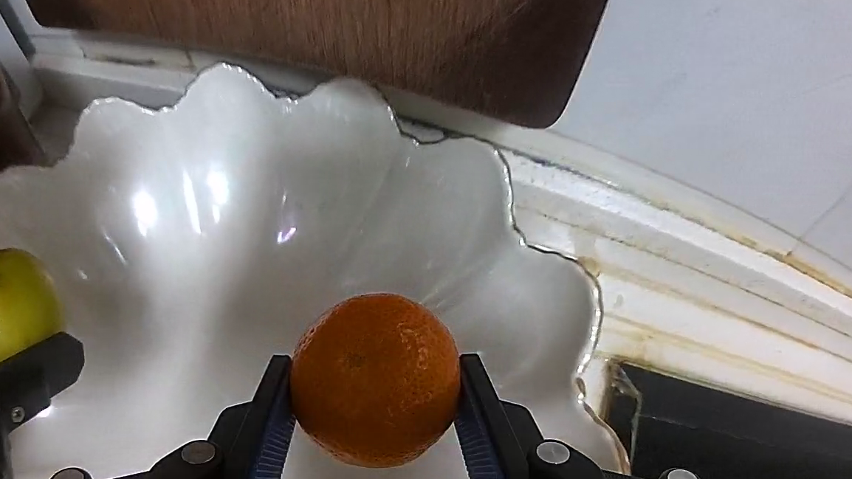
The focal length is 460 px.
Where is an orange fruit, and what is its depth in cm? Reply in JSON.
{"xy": [373, 373], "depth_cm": 9.8}
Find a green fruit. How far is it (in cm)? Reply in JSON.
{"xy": [0, 303], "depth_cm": 10.3}
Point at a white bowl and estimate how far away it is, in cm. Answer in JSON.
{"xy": [201, 230], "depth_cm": 20.7}
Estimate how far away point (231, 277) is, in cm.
20.5
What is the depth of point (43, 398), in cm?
10.1
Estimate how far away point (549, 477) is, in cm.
6.7
